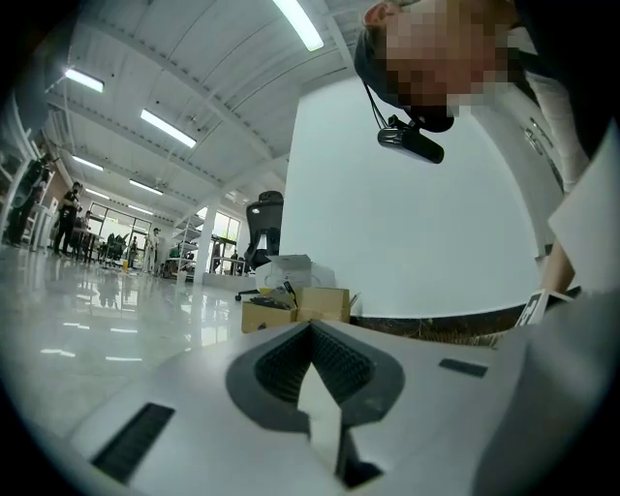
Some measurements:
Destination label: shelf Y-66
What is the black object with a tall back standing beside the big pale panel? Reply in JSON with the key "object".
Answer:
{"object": "office chair"}
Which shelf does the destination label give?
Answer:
The destination label gives shelf Y-66.
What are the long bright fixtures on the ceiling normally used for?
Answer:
Lighting the room
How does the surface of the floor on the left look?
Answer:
The floor is pale and glossy, with reflections of the lights on it.
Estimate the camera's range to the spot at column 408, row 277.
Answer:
Around 0.55 m.
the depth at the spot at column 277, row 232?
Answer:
Around 1.52 m.
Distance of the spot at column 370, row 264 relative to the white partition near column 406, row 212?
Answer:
Around 0.30 m.
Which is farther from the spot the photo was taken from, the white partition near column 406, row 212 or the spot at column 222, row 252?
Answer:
The spot at column 222, row 252.
